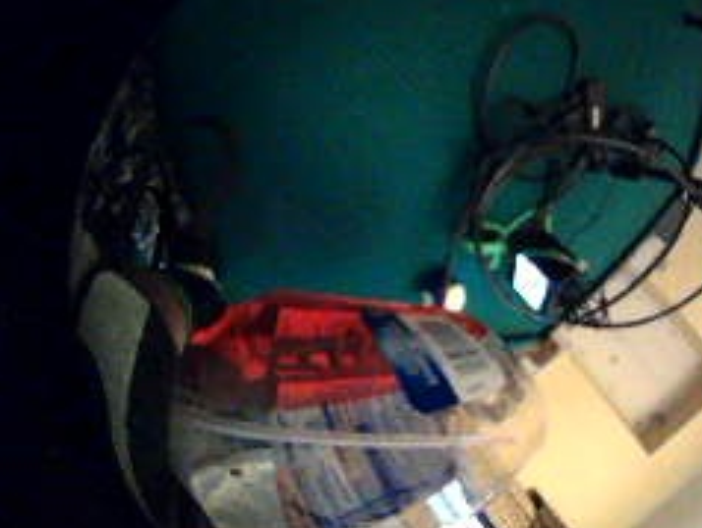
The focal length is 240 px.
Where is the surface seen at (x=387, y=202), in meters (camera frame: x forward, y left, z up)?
(0.188, -0.028, 0.049)

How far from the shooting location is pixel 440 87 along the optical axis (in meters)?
0.125

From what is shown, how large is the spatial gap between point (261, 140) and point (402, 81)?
0.101 metres

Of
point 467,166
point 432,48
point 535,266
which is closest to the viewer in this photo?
point 432,48

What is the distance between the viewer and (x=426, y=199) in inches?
7.33

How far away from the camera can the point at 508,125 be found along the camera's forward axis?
14.2 centimetres

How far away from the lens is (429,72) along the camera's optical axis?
0.119 m

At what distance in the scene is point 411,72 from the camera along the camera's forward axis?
4.75 inches

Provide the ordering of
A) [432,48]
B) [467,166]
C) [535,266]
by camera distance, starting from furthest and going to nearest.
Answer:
[535,266] > [467,166] > [432,48]

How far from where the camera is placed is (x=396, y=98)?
0.439 ft

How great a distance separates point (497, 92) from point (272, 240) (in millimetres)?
216

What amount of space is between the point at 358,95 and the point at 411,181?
7.7 cm

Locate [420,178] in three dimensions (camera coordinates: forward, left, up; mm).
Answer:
(174, -50, 66)

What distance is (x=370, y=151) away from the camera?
0.525ft

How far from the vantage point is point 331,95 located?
13.4cm

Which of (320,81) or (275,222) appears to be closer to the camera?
(320,81)

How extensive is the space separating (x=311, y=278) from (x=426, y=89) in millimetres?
189

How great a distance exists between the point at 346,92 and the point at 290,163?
6.1 centimetres

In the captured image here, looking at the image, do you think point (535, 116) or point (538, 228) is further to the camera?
point (538, 228)

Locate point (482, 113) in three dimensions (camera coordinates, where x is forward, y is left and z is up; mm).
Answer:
(133, -84, 111)

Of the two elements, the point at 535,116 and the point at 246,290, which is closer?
the point at 535,116

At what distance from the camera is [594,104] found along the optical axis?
0.367 ft

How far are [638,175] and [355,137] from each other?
12.66 inches
